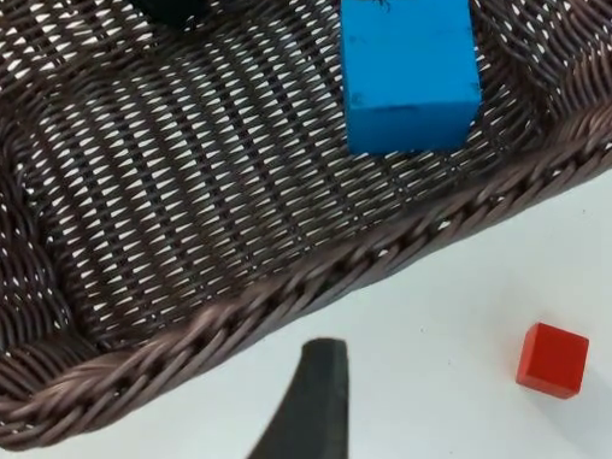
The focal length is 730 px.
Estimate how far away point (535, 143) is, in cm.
39.5
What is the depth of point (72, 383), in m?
0.23
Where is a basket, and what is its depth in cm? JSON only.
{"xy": [210, 202], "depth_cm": 41.0}
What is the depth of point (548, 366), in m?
0.38
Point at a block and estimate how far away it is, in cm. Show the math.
Pixel: (552, 362)
Edges: (545, 393), (561, 329)
Size in pixels = √((561 − 545)² + (393 − 329)²) = 66 px
Real size ≈ 3.6 cm
Distance from the camera = focal length × real size / size in pixels = 730 × 3.6 / 66 = 39.8 cm
